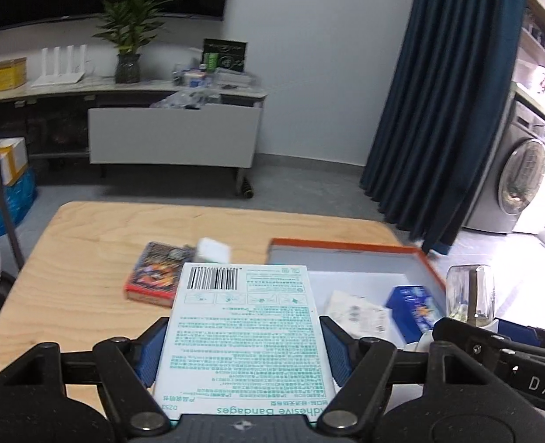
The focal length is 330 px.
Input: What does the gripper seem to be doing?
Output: Holding a box above the table
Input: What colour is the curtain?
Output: Dark blue
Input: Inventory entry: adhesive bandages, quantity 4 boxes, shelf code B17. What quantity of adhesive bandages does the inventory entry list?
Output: The entry lists 4 boxes of adhesive bandages.
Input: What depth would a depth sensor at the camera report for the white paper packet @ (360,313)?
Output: Approximately 0.344 m.
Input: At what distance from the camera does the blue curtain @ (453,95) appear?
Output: Approximately 1.139 m.
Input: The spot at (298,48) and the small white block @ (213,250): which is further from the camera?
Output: The spot at (298,48).
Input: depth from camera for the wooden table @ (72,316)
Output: Approximately 0.288 m.
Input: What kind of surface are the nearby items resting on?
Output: A light wooden tabletop
